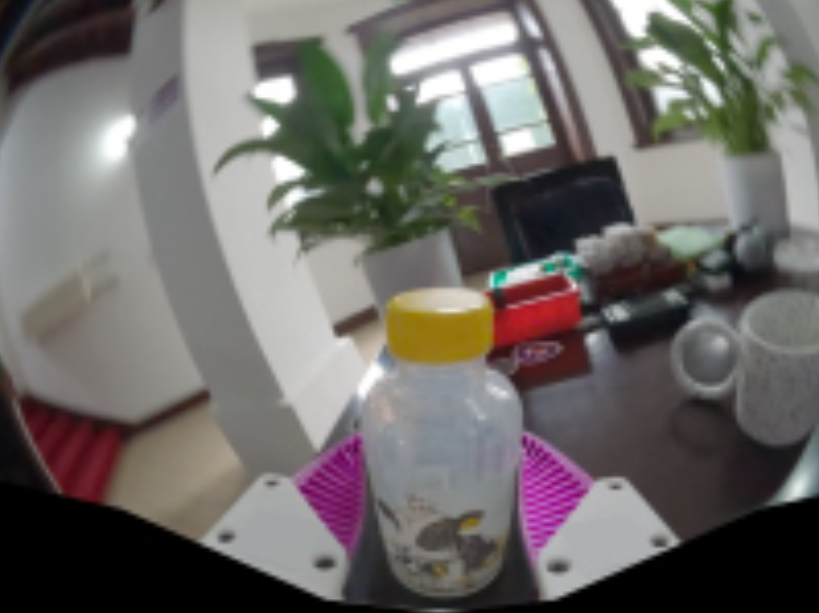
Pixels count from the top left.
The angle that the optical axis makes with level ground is 14 degrees.
